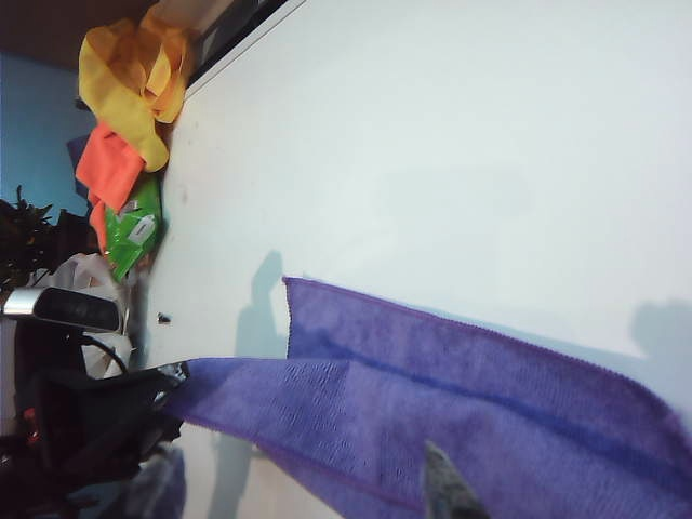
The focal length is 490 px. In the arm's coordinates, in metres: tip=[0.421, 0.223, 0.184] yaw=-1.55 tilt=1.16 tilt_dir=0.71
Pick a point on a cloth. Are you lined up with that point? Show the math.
Cloth: pixel (487, 389)
Where the gripper would land if lowered vertically: (654, 424)
Offset right in the picture ≈ -0.074 m
Offset up in the picture ≈ 0.010 m
Picture right, in the arm's axes = (cos(yaw), sin(yaw)) = (cos(-1.55), sin(-1.55)) = (0.021, -1.000)
Picture up, in the arm's axes = (-sin(yaw), cos(yaw)) = (1.000, 0.021)
Move = offset right × picture right + offset up × picture up = -0.074 × (0.021, -1.000) + 0.010 × (1.000, 0.021) = (0.008, 0.074) m
Target = tip + move = (0.421, 0.223) + (0.008, 0.074) = (0.429, 0.297) m
Length of the move = √(0.008² + 0.074²) = 0.074 m
Lined up (within 0.02 m)? 0.074 ≥ 0.02, so no
